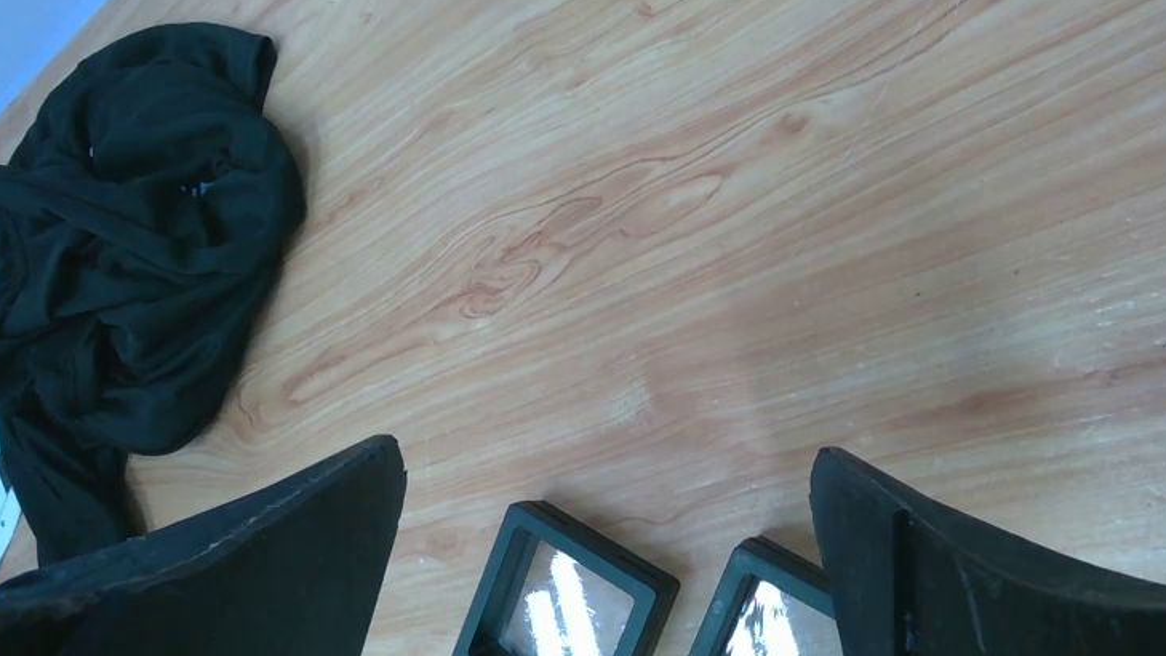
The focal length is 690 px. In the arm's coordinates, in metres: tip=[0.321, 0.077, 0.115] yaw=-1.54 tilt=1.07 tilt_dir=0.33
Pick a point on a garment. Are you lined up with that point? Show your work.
Garment: pixel (141, 202)
Spot straight below the gripper: (758, 450)
Error right in the image: about -0.308 m
Error up in the image: about 0.129 m
Image right, in the arm's axes = (cos(yaw), sin(yaw)) = (cos(-1.54), sin(-1.54)) = (0.031, -1.000)
Image up, in the arm's axes = (-sin(yaw), cos(yaw)) = (1.000, 0.031)
Move = error right * image right + error up * image up = -0.308 * (0.031, -1.000) + 0.129 * (1.000, 0.031) = (0.119, 0.312) m
Target = tip + move = (0.321, 0.077) + (0.119, 0.312) = (0.440, 0.389) m
Distance to move = sqrt(0.119^2 + 0.312^2) = 0.334 m
Lined up (within 0.02 m)? 0.334 >= 0.02, so no
